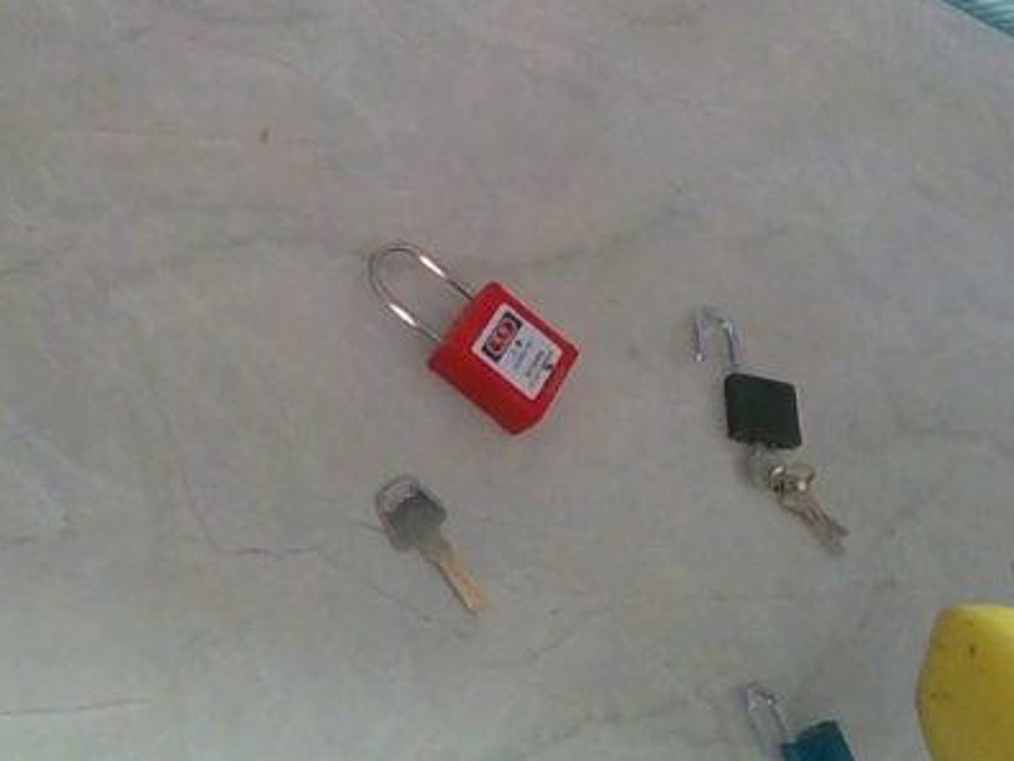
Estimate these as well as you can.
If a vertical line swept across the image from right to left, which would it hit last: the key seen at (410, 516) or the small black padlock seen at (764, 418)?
The key
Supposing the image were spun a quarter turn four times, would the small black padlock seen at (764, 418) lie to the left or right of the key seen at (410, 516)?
Right
